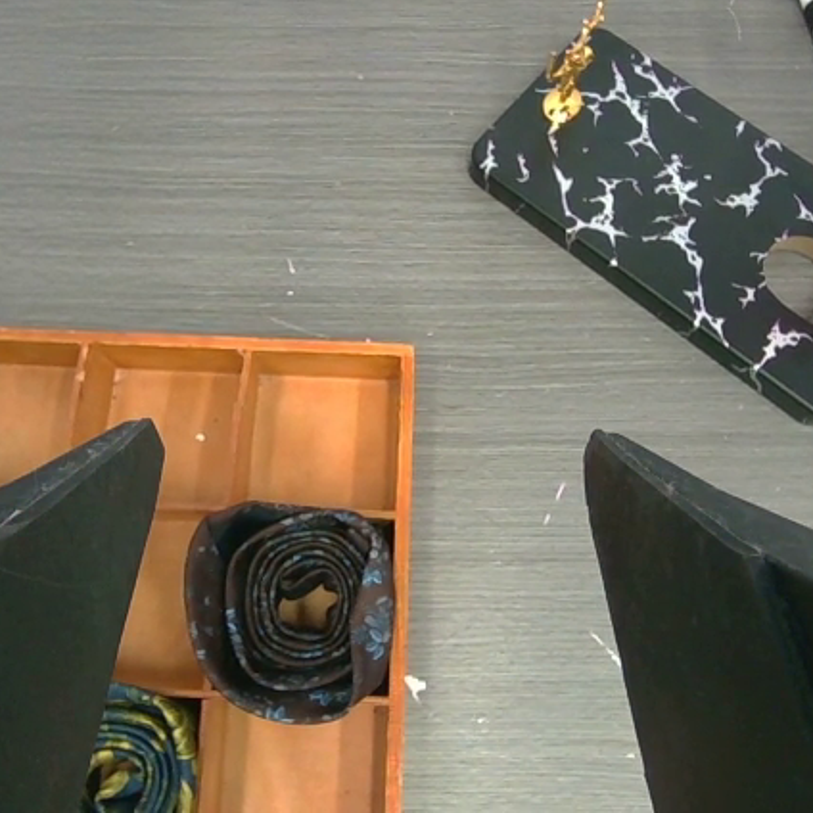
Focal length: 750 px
**Question:** The tray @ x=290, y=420 sideways from the fingers: how far? Reply in plain English.
**Answer:** 5.0 cm to the left to line up with the tray.

**Question:** Report the distance the tray lies ahead of the fingertips along the gripper's heading. Reply in plain English.
**Answer:** Looks like 15.8 cm.

